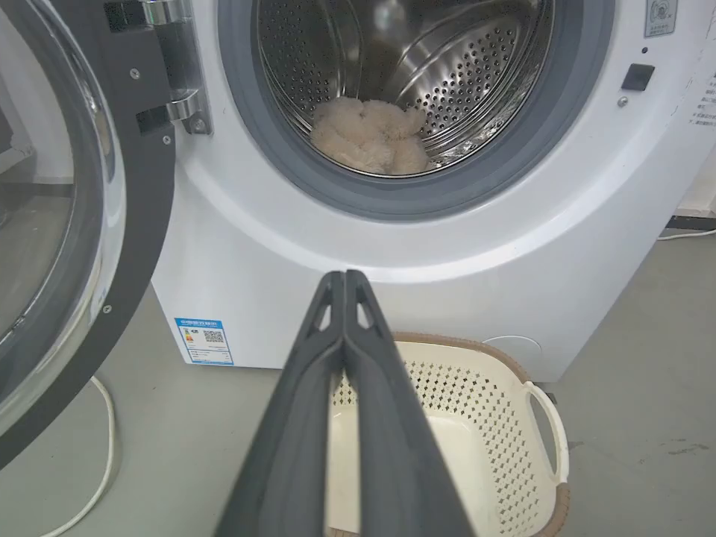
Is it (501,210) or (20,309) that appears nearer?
(20,309)

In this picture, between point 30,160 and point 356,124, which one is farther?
point 356,124

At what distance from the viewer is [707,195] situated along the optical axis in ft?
3.158

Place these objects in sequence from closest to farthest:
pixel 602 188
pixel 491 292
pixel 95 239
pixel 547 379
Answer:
pixel 95 239, pixel 602 188, pixel 491 292, pixel 547 379

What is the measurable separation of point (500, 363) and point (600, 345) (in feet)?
1.169

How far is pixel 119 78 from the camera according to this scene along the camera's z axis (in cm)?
25.6

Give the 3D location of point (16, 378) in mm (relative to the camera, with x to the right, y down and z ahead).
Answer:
(-201, 65, 205)

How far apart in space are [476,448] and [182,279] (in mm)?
479

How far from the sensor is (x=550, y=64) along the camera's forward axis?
1.116 feet

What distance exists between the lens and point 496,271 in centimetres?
44.1

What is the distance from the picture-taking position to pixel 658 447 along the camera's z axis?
1.808 ft

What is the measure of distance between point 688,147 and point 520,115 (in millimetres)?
160

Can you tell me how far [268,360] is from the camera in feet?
1.900

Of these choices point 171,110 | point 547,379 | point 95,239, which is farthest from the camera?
point 547,379

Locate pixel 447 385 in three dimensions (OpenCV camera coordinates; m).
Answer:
(0.131, 0.174, 0.543)

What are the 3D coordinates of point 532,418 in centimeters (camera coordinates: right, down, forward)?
(20.9, 17.9, 43.5)

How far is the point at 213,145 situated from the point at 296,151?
0.086m

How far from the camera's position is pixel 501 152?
1.298 feet

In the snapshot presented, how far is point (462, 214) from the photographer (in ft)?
1.372

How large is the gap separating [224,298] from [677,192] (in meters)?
0.543

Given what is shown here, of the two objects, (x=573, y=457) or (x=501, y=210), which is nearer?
(x=501, y=210)

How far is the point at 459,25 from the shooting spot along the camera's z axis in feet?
1.997

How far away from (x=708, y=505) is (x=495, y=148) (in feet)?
1.912
